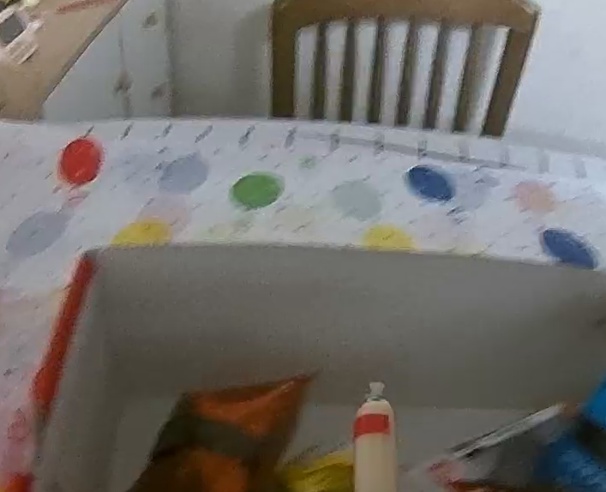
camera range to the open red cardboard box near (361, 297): 29.2 cm
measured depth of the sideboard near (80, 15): 75.8 cm
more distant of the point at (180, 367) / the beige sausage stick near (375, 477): the point at (180, 367)
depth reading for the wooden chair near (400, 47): 101.5 cm
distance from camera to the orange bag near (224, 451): 24.3 cm
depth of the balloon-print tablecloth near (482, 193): 50.6 cm
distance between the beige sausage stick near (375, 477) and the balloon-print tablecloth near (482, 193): 40.4 cm
